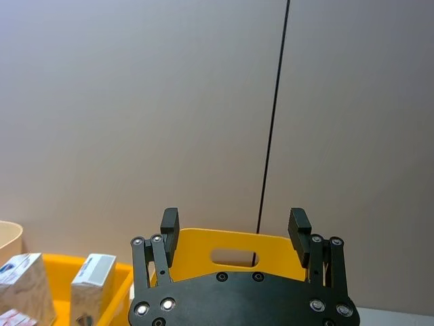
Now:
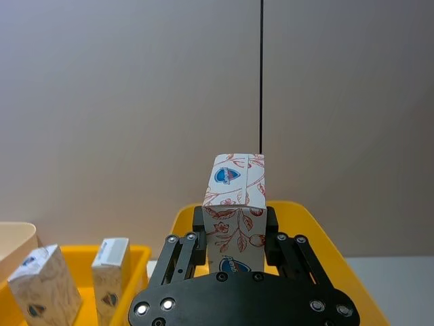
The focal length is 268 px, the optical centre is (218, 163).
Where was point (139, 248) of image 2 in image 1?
[125, 268]
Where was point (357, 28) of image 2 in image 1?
[375, 74]
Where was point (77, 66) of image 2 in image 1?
[92, 75]
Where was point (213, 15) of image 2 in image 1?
[234, 43]
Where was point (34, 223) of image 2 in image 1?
[23, 224]
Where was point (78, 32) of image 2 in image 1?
[98, 42]
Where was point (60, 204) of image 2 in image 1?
[51, 208]
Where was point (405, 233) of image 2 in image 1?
[405, 288]
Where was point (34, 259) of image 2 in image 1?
[12, 266]
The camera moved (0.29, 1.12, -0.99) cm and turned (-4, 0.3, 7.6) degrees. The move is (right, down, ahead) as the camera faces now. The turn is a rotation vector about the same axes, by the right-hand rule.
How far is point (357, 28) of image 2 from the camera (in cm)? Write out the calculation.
Match in image 1: (375, 74)
Lens distortion: small
Without the rotation = (375, 74) rotated by (4, -0.3, -7.6) degrees = (363, 32)
Shift in x = 363 - 357 = 6 px, too small to triangulate
Depth ≈ 37.4 cm
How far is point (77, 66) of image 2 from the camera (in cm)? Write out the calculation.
Match in image 1: (92, 75)
Lens distortion: small
Without the rotation = (92, 75) rotated by (4, -0.3, -7.6) degrees = (75, 72)
Shift in y = 72 - 66 = 6 px, too small to triangulate
Depth ≈ 40.0 cm
